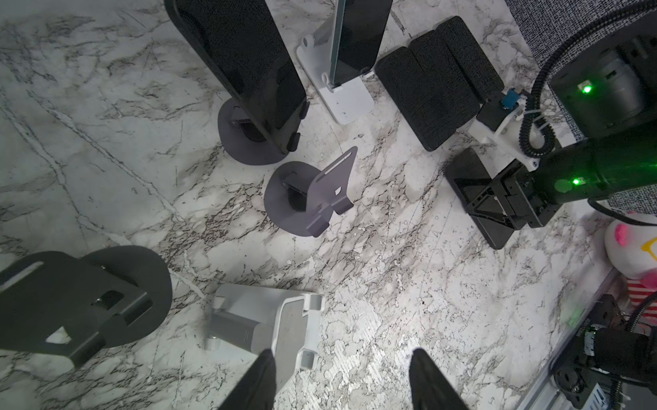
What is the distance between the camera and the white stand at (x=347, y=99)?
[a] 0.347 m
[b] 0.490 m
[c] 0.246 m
a
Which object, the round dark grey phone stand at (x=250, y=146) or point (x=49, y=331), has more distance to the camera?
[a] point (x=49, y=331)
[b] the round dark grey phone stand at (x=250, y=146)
b
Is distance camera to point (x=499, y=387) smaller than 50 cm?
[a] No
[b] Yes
b
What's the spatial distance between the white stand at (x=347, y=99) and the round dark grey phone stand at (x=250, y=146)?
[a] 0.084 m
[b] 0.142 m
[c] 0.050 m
b
